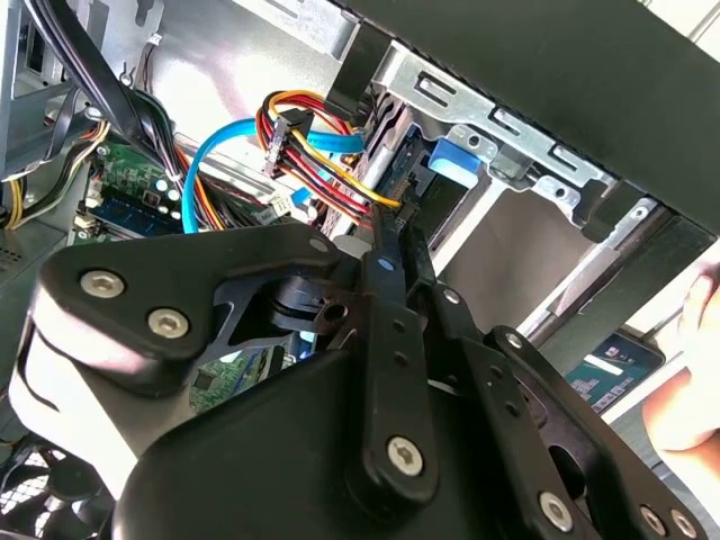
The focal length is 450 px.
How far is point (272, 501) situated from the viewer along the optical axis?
0.059 meters

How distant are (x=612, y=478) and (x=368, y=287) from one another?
2.52 inches

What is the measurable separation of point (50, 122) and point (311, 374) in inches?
8.91

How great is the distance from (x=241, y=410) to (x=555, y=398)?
0.071 m

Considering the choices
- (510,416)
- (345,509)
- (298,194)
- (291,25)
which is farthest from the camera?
(298,194)

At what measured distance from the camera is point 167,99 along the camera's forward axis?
11.49 inches

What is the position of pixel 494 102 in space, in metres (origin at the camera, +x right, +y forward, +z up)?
(0.039, 0.126, 0.047)

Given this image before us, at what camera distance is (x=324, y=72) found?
0.281m

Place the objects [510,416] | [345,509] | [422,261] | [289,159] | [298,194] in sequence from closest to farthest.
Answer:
[345,509]
[510,416]
[422,261]
[289,159]
[298,194]

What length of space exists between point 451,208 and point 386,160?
29 mm

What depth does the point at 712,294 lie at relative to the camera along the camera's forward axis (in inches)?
13.40

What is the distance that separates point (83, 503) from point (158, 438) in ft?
1.129

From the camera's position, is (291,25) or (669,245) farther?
(669,245)

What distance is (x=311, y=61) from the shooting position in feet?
0.909

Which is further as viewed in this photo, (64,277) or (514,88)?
(514,88)

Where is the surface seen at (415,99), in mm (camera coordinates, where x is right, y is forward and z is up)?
(16, 127, 48)

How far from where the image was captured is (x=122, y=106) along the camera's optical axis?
0.594 feet

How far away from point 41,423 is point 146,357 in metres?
0.033

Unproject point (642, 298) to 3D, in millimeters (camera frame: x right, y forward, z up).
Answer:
(99, 154, -11)

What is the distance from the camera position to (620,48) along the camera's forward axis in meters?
0.115

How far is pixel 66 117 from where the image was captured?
217mm

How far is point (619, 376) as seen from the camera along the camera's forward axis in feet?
1.304
